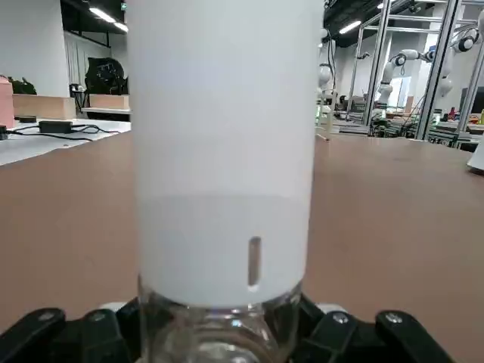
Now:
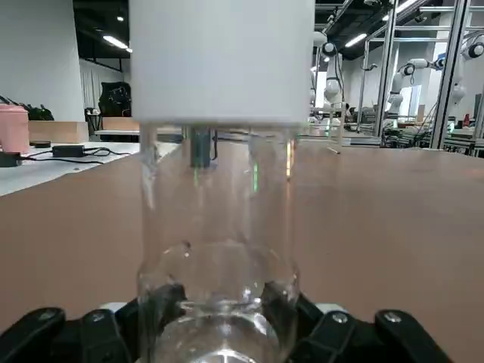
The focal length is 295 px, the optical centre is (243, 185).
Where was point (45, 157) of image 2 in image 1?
[32, 132]
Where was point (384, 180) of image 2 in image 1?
[369, 167]
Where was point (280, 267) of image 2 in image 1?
moved
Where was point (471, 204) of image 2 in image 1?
[448, 192]
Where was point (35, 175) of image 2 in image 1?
[22, 150]
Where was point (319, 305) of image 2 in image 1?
on the gripper
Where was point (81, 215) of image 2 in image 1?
[74, 189]
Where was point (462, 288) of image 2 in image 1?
[432, 263]
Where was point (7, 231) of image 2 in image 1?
[2, 201]
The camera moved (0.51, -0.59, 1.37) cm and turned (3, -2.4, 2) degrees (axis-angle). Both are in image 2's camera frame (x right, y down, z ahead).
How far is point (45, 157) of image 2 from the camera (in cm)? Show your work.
Match in image 1: (32, 132)
Lens distortion: small
Without the rotation = (32, 132) rotated by (-3, 2.4, -2) degrees = (50, 156)
Disparity in x = 50 - 45 = 5 px, too small to triangulate
Depth by eye ≈ 87.1 cm
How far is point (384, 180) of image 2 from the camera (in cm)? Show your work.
Match in image 1: (369, 167)
Lens distortion: small
Without the rotation = (369, 167) rotated by (-3, 2.4, -2) degrees = (383, 178)
Disparity in y = 178 - 180 = -2 px, too small to triangulate
Depth by eye ≈ 63.3 cm
